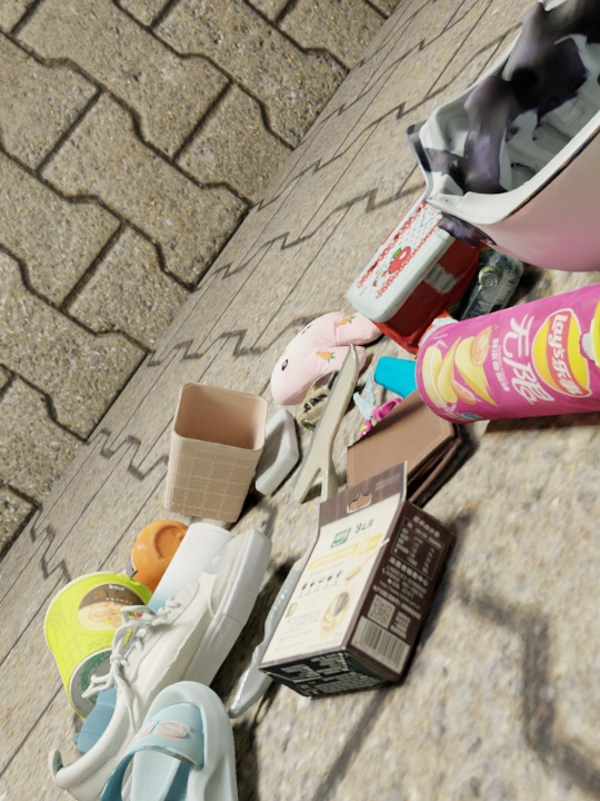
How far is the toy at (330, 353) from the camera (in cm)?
107.1
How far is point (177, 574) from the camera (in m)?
0.837
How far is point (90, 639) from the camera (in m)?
0.900
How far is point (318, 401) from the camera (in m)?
0.980
